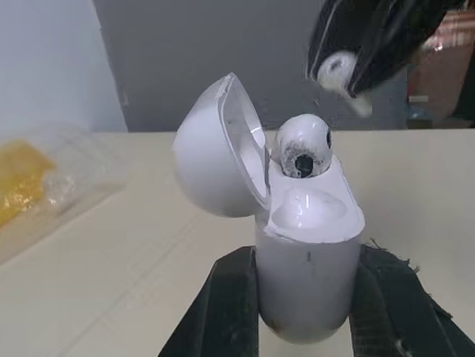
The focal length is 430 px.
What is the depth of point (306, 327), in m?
0.08
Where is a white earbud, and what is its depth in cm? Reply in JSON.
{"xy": [302, 150], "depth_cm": 8.6}
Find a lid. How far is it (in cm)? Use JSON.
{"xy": [219, 147], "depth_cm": 7.4}
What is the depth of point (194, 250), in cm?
36.7
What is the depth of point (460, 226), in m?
0.34
